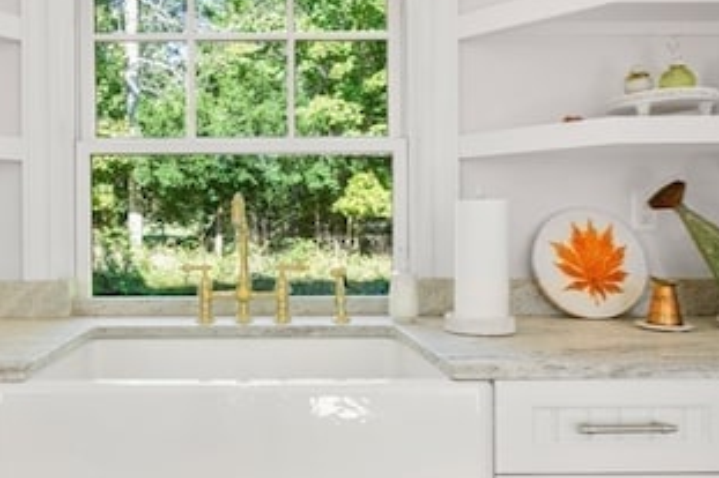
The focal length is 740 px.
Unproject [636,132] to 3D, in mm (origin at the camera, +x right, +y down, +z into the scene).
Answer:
(677, -266, 1963)

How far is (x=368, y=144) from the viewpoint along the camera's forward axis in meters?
2.28

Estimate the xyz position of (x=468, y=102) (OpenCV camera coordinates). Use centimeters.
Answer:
(31, -40, 224)

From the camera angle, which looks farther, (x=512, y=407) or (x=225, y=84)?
(x=225, y=84)

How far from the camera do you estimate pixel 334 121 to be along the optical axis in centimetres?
230

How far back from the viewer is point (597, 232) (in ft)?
7.37

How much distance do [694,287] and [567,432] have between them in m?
0.97

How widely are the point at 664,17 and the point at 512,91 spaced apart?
45 cm

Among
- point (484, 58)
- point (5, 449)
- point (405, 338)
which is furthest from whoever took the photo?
point (484, 58)

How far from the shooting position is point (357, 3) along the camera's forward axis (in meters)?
2.32

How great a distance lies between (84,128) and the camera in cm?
218

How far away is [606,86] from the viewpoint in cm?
228

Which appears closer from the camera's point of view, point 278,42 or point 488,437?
point 488,437

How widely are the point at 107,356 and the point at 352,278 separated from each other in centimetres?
78

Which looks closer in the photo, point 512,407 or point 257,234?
point 512,407

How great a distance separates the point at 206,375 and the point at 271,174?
2.16ft

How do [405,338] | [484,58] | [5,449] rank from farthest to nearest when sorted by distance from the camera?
[484,58] → [405,338] → [5,449]

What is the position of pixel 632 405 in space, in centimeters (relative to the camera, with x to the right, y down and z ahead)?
(53, 33, 155)

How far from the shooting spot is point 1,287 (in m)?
2.02

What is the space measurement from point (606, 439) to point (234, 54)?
4.88 ft

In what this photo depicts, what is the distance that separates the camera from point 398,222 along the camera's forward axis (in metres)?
2.31

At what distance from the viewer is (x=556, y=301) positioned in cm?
222

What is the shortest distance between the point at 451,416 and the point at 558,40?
4.18 ft
